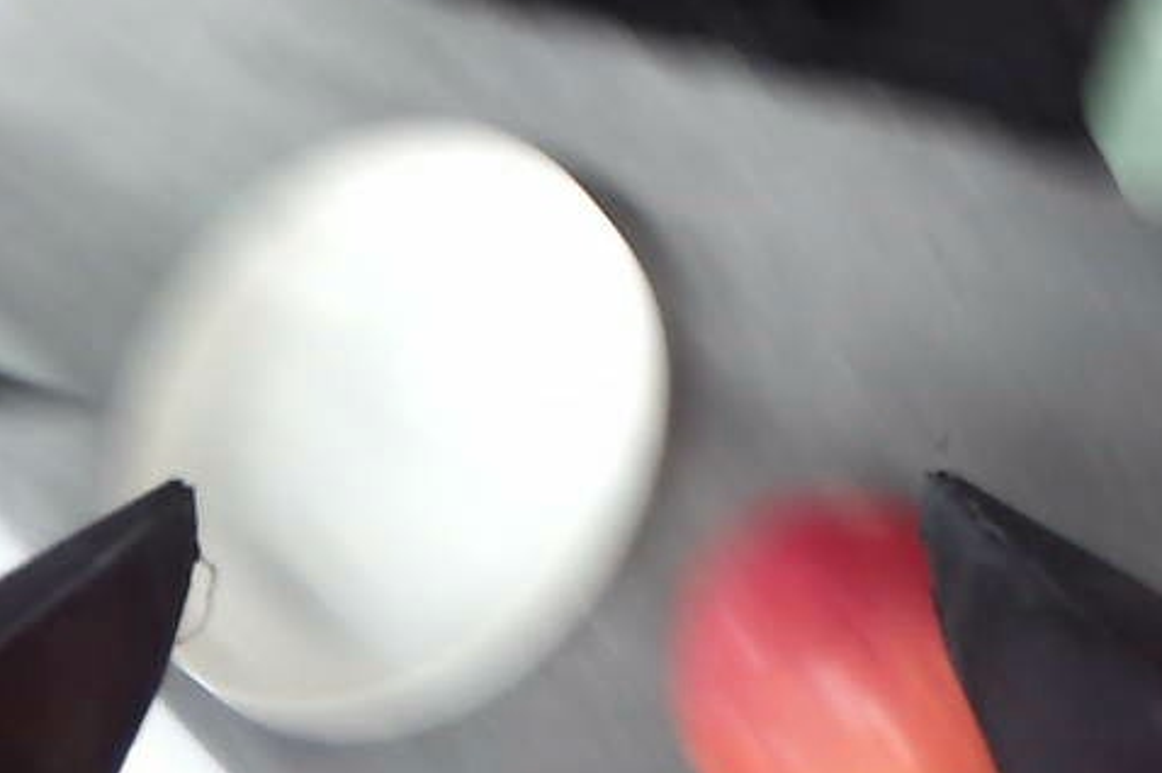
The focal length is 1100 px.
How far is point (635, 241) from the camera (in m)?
0.371
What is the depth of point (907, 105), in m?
0.350
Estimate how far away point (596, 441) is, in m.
0.342
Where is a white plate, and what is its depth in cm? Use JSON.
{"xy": [402, 373], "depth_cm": 38.5}
